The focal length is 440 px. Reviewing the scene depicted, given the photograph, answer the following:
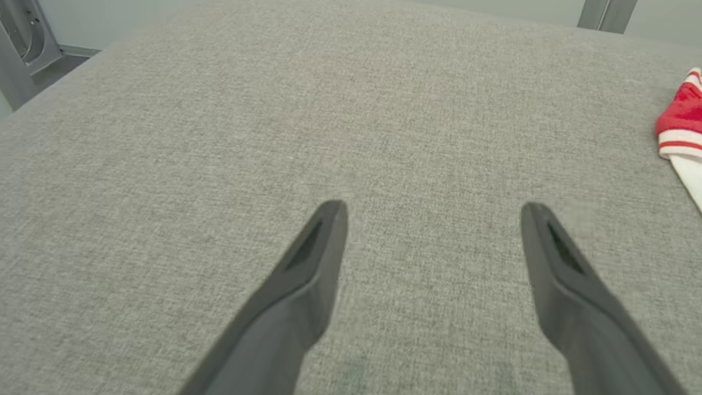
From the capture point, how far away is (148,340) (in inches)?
6.12

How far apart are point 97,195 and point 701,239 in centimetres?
26.1

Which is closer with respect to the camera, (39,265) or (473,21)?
(39,265)

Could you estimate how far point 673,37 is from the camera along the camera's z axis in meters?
0.576

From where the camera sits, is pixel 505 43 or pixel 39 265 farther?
pixel 505 43

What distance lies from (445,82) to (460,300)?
0.148 metres

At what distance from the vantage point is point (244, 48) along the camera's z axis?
298 millimetres

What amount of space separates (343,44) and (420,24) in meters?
0.069

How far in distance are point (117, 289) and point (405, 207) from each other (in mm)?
112

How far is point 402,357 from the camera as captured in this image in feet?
0.469

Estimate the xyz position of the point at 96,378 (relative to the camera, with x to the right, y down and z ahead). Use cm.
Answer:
(-7.9, 5.7, 14.9)

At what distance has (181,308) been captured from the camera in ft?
0.533

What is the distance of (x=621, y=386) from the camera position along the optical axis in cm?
5.7

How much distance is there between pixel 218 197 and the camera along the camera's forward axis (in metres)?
0.198

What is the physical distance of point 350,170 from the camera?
0.669 feet

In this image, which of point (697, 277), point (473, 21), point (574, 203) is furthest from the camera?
point (473, 21)

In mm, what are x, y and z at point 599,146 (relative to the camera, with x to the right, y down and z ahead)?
(127, -27, 208)

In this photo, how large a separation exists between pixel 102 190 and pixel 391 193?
0.127 meters

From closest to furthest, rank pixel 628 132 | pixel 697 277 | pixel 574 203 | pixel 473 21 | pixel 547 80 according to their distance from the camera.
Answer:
pixel 697 277 → pixel 574 203 → pixel 628 132 → pixel 547 80 → pixel 473 21

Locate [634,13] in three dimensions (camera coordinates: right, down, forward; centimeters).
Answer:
(41.1, -26.9, 57.4)

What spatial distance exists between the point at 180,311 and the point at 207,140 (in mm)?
95

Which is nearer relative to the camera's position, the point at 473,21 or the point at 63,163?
the point at 63,163

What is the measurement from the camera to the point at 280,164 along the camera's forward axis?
0.689 feet
